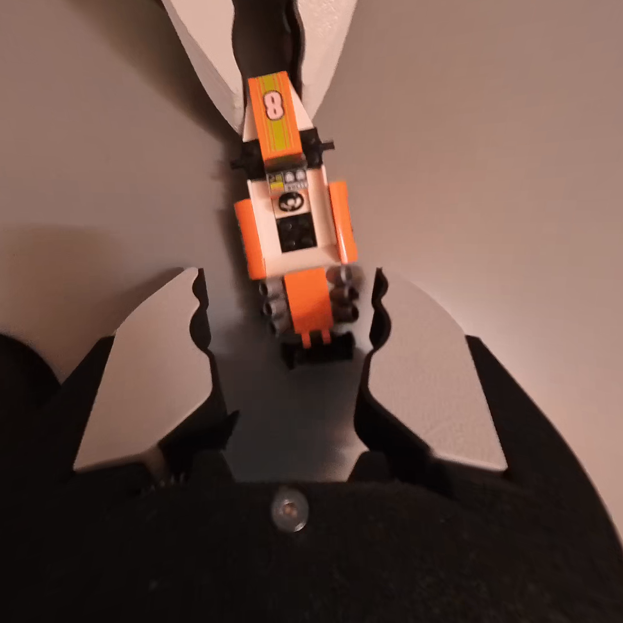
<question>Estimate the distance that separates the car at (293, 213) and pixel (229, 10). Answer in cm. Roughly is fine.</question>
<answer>7 cm.</answer>
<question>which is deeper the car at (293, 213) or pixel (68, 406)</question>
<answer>The car at (293, 213).</answer>
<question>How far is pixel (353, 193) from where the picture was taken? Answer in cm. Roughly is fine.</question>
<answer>16 cm.</answer>
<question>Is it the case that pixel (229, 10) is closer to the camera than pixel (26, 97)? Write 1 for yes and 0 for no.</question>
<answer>1</answer>
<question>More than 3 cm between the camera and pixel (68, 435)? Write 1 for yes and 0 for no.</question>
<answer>1</answer>
